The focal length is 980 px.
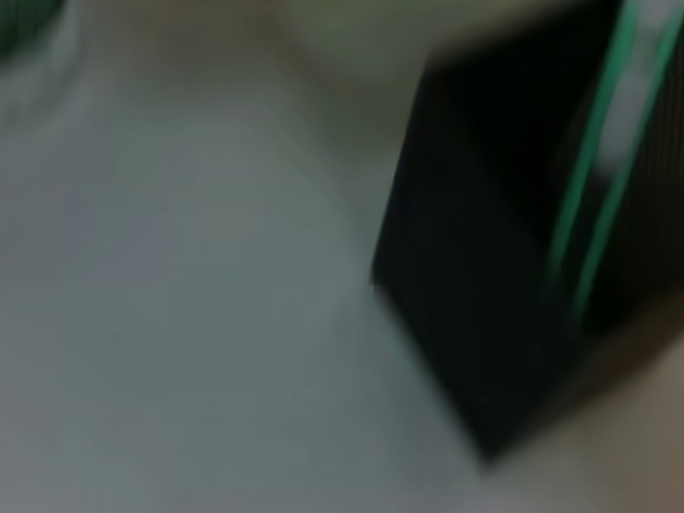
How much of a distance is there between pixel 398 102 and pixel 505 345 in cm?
14.2

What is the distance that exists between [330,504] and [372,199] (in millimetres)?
106

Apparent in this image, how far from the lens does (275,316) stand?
0.324 meters

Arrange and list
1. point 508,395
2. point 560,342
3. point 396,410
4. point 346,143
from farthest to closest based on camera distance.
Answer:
1. point 346,143
2. point 396,410
3. point 508,395
4. point 560,342

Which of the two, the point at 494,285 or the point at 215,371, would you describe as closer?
the point at 494,285

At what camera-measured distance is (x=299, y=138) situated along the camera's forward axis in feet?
1.154

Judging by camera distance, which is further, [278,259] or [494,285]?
[278,259]

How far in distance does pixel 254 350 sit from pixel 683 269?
135 mm

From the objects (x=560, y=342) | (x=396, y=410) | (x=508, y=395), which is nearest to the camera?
(x=560, y=342)

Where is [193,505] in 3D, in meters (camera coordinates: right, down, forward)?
(-0.045, 0.075, 0.297)

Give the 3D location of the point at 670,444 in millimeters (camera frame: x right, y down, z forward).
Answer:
(107, 61, 316)

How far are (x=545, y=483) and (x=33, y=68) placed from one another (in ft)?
0.676

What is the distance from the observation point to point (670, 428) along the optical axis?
1.045 feet

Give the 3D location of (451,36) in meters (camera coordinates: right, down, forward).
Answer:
(0.041, -0.082, 0.365)

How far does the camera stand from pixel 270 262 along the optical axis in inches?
13.05

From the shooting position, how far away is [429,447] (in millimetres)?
310

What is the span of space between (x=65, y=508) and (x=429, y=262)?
0.434 feet

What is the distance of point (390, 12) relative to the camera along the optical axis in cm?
37.0

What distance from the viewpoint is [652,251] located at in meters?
0.289

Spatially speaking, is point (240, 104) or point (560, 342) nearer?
point (560, 342)

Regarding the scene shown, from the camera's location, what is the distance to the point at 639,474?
1.021 feet

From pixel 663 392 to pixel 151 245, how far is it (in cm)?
17.8

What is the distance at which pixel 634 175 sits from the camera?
281 mm
